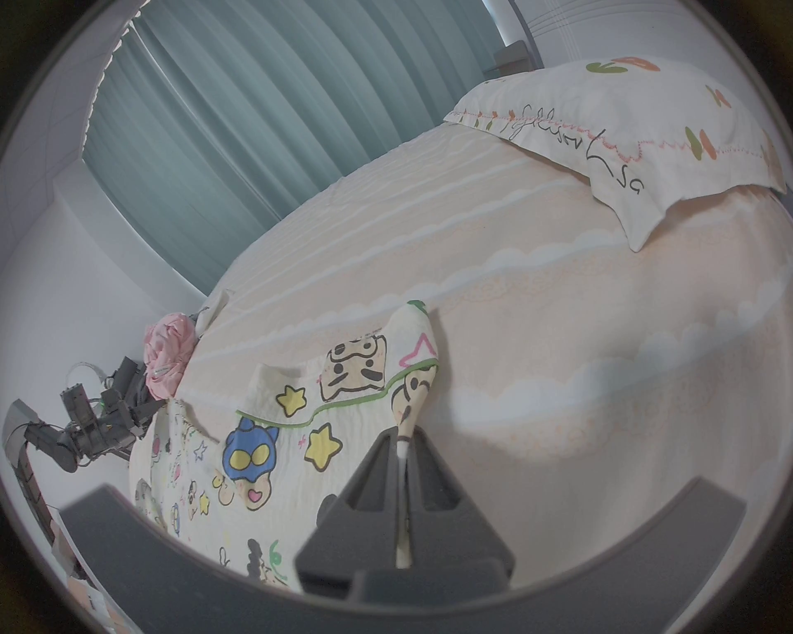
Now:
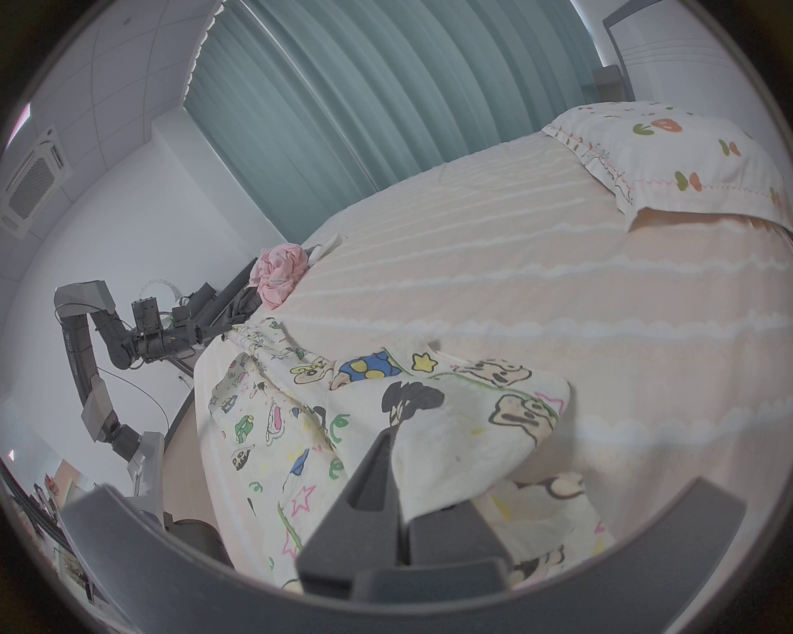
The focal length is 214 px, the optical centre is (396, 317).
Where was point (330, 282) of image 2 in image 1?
[202, 375]
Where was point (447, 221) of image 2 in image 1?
[320, 263]
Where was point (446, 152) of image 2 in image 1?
[345, 166]
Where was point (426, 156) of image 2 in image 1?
[325, 174]
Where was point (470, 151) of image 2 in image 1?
[370, 159]
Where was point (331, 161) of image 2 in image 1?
[228, 197]
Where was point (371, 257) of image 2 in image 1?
[237, 334]
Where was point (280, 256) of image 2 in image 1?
[161, 335]
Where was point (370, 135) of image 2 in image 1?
[263, 162]
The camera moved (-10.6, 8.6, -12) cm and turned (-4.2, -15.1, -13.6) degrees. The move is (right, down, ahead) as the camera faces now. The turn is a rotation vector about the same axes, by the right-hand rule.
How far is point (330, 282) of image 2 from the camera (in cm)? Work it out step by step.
Same point in image 1: (202, 375)
Lens distortion: too large to triangulate
Estimated depth ≈ 48.3 cm
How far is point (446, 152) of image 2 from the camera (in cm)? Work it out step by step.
Same point in image 1: (345, 166)
Lens distortion: too large to triangulate
Estimated depth ≈ 110.8 cm
